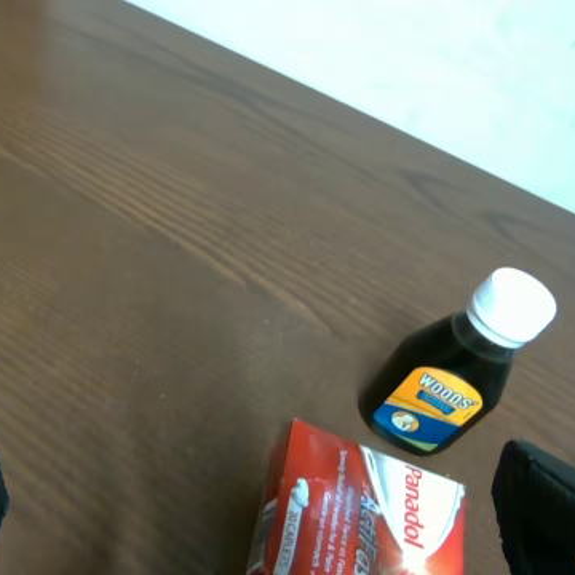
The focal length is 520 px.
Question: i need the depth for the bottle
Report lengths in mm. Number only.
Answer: 248

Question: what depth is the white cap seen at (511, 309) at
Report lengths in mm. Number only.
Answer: 213

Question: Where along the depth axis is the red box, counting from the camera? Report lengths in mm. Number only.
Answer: 214

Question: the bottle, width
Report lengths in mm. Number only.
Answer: 47

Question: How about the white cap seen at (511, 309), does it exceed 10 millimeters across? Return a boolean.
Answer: True

